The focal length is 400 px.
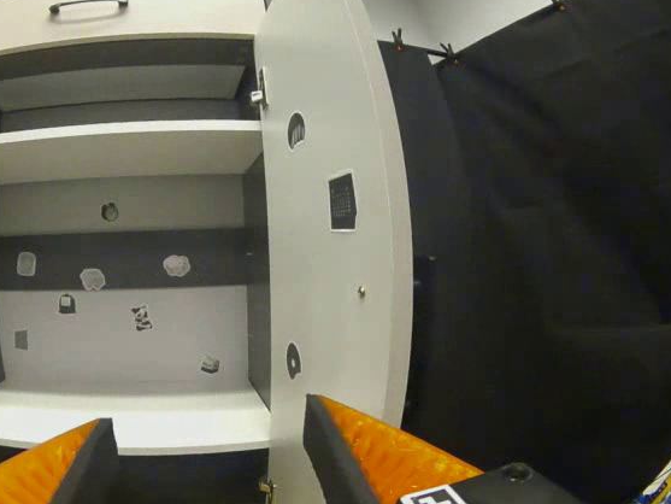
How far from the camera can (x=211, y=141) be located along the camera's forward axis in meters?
0.543

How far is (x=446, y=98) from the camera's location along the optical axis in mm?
1269

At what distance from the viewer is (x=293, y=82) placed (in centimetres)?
37.1

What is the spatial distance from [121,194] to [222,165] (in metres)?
0.233

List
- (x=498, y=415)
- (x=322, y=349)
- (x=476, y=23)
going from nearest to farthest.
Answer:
1. (x=322, y=349)
2. (x=498, y=415)
3. (x=476, y=23)

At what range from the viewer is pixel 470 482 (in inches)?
3.18

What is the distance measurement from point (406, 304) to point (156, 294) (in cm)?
65.1

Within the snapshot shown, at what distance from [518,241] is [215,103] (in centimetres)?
97.3

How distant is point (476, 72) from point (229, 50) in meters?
1.033

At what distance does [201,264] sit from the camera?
776mm

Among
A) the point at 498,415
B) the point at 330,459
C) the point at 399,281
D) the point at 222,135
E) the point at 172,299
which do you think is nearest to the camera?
the point at 330,459

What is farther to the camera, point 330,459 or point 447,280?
point 447,280

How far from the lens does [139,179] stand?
0.722 meters

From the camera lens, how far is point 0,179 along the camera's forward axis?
526 millimetres

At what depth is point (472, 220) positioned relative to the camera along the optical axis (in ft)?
4.047

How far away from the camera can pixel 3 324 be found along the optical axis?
579mm

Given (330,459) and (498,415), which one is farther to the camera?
(498,415)

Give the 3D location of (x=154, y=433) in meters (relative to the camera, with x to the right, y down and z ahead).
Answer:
(-0.260, 0.332, 0.497)

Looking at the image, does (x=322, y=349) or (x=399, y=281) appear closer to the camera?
(x=399, y=281)

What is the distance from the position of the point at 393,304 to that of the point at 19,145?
54.0cm

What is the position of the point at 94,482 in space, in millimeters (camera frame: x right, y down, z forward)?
(-70, 89, 86)

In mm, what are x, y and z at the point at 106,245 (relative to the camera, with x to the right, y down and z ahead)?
(-467, -16, 692)

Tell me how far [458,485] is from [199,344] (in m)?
0.780
